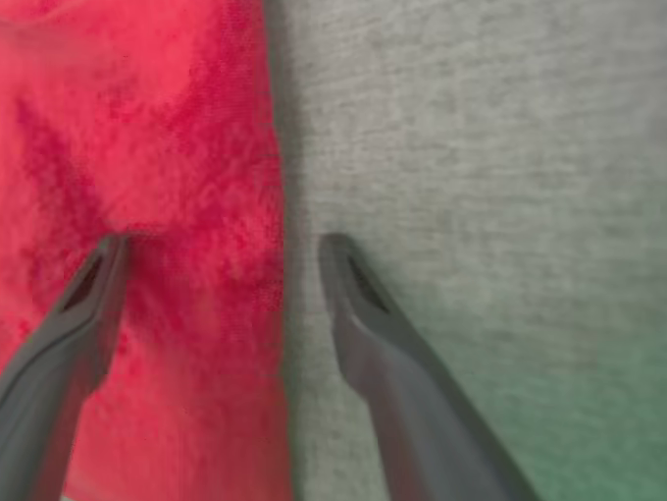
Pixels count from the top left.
The distance between the lens and the point at (201,214) is 99 millimetres.
Along the camera's viewing axis, the point at (567,300) is 84 millimetres out.
The camera sees the point at (641,344) at a depth of 81 millimetres.
Ranking the point at (363,460) and the point at (508,4) by depth, the farther comes out as the point at (363,460).
Measured from the camera, the point at (461,159) is 86 millimetres away.
